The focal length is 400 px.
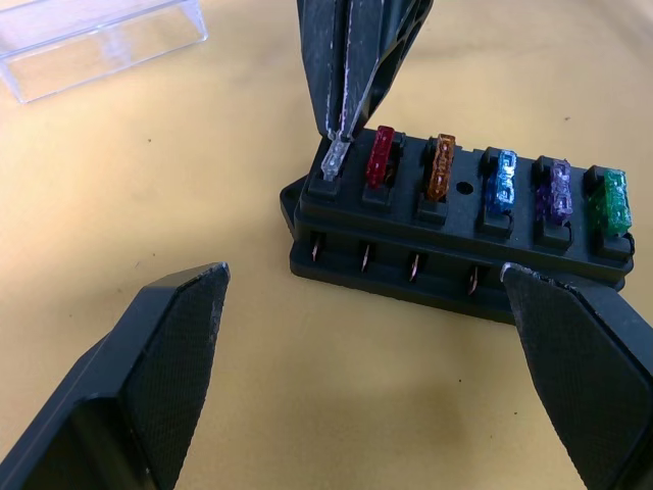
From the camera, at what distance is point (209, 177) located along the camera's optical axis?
0.161m

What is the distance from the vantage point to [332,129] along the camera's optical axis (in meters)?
0.112

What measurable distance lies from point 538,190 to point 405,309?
5.6 cm

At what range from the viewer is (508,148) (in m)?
0.169

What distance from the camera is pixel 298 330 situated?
13.0 centimetres

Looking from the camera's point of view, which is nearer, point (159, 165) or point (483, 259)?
point (483, 259)

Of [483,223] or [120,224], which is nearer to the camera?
[483,223]

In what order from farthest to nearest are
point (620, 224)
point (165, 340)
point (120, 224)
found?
point (120, 224) → point (620, 224) → point (165, 340)

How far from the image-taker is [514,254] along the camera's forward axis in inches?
4.55

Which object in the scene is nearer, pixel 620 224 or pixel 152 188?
pixel 620 224

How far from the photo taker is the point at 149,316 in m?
0.067

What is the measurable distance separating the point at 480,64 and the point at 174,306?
0.192 metres

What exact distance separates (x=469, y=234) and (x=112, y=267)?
121mm

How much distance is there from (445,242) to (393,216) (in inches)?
0.68

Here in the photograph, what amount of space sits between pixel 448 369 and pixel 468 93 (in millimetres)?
130

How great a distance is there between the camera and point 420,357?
0.123 meters

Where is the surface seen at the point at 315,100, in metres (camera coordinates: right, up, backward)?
(-0.003, 0.039, -0.109)

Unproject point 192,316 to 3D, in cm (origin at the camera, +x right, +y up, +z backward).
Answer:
(-2.6, -1.4, -7.8)

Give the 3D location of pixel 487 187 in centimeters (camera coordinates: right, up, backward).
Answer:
(4.9, 1.7, -12.2)

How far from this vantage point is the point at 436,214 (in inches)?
4.53

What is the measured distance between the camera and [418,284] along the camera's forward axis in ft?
0.418

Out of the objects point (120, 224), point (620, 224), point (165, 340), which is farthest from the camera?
point (120, 224)

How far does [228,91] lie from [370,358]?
13.6 centimetres
